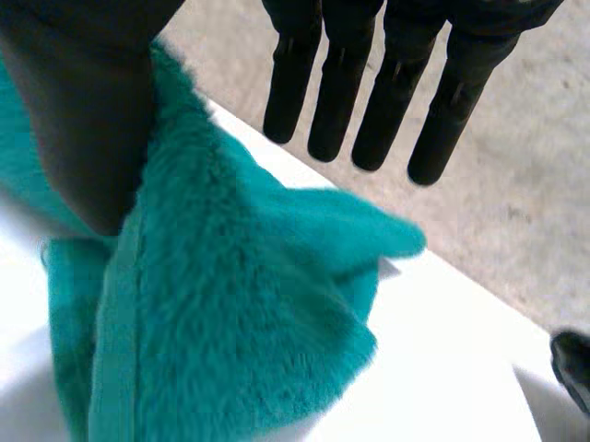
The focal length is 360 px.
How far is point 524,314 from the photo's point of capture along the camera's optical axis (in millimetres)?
496

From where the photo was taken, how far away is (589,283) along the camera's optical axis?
0.461 metres

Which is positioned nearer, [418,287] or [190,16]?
[418,287]

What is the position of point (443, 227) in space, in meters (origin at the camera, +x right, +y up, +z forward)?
(0.215, -0.014, 0.512)

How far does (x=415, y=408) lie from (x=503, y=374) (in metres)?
0.139

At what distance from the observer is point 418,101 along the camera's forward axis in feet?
1.610

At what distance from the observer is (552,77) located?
0.434 m

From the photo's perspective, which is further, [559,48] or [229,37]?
[229,37]

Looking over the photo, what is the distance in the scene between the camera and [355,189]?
0.544m

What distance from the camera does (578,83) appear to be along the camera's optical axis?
16.81 inches

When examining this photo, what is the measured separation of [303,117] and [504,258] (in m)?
0.348

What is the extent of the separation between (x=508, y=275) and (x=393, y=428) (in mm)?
410

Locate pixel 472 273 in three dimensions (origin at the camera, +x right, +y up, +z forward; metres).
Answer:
(0.255, -0.079, 0.510)

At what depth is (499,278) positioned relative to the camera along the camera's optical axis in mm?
498

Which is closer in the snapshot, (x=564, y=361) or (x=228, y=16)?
(x=564, y=361)

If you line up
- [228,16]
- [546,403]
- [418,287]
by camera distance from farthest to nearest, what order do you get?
[228,16], [418,287], [546,403]

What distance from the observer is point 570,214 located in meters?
0.455

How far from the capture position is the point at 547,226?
46.6 cm

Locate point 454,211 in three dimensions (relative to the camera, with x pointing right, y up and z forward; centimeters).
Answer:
(22.5, 0.9, 50.2)

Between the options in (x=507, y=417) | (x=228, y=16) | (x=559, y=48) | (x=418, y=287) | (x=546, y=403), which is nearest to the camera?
(x=507, y=417)

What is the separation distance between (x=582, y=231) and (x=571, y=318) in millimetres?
118

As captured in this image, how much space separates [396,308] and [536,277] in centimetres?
31.7

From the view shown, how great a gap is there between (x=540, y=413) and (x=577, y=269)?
29.3 centimetres
